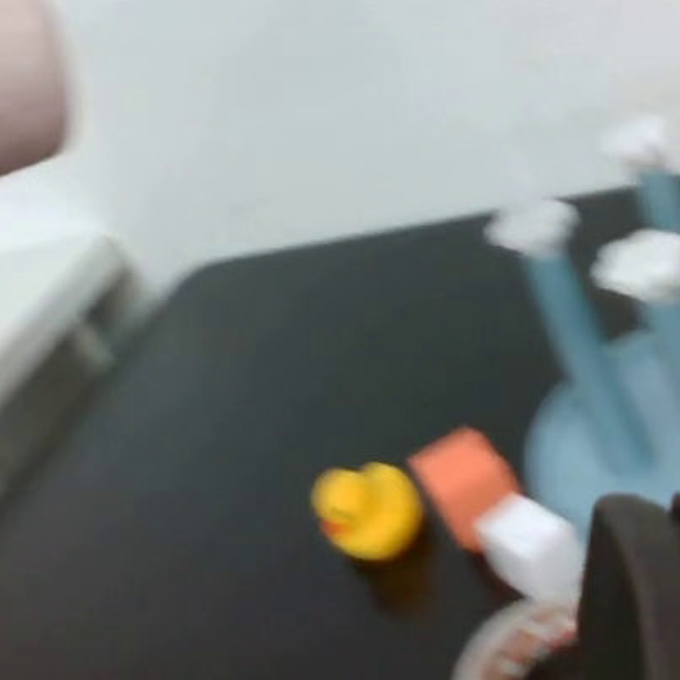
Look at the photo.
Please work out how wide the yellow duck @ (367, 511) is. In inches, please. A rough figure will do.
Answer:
It measures about 2 in.
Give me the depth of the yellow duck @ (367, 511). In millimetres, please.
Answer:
About 494 mm.
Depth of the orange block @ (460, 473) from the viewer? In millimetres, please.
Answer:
469 mm.
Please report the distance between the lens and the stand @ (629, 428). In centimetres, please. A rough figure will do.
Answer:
Somewhere near 46 cm.
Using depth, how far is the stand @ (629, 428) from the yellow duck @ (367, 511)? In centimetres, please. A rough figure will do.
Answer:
Estimated: 13 cm.
